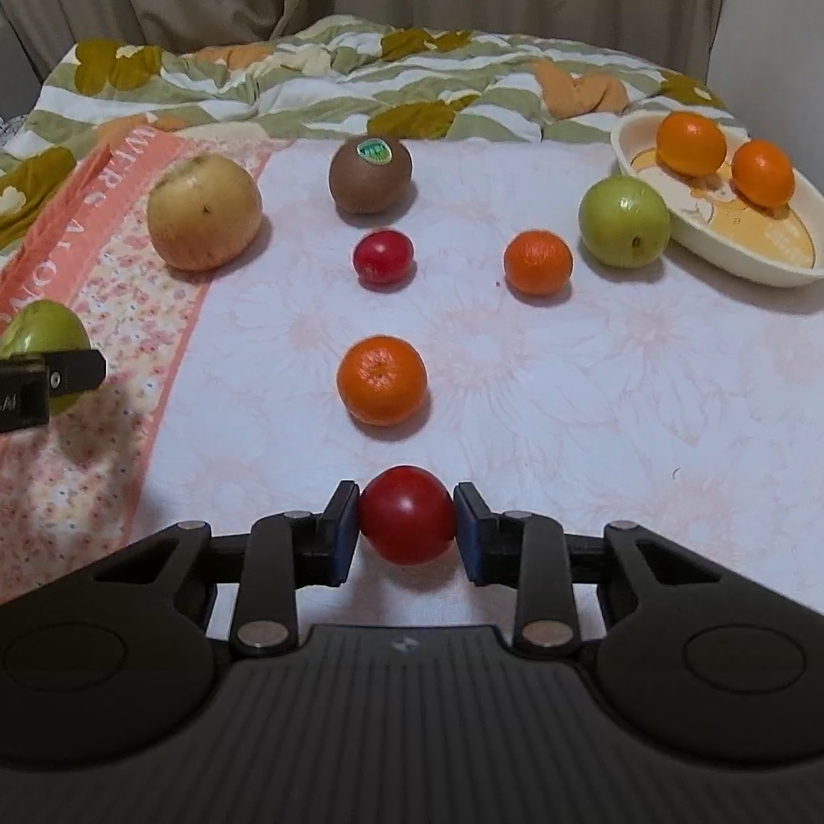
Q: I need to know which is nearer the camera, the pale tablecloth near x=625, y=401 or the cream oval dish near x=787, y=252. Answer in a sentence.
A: Of the cream oval dish near x=787, y=252 and the pale tablecloth near x=625, y=401, the one nearer the lens is the pale tablecloth.
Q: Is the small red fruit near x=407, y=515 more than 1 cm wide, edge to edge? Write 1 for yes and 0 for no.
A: 1
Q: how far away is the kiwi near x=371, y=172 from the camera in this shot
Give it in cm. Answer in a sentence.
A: Along the camera's viewing axis, the kiwi near x=371, y=172 is 26.9 cm out.
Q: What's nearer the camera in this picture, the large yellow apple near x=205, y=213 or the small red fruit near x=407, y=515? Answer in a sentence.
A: For the large yellow apple near x=205, y=213 versus the small red fruit near x=407, y=515, closer to the camera is the small red fruit.
